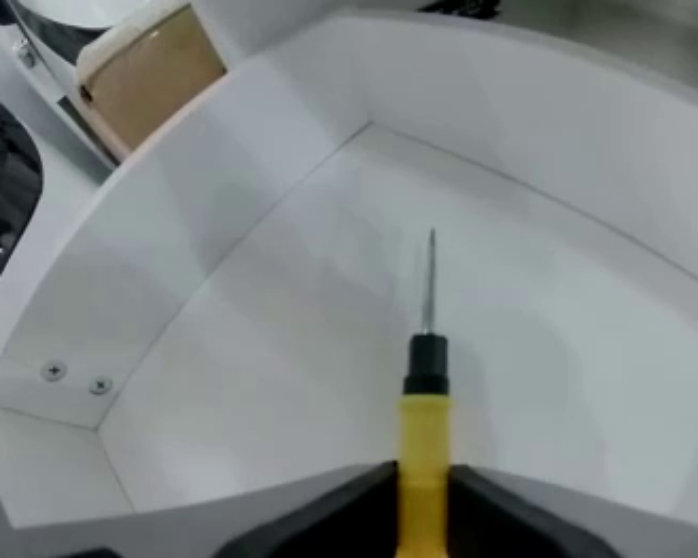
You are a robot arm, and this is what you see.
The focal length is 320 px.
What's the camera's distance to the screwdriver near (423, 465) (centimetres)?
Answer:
It's roughly 9.3 centimetres from the lens.
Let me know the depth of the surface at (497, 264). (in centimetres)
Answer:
14.3 centimetres, roughly.
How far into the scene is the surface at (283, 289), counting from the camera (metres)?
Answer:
About 0.178 metres.
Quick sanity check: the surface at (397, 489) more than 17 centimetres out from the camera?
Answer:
No.
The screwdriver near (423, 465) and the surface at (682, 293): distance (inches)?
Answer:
Straight line: 5.8 inches.
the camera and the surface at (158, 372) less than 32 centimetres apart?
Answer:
Yes.
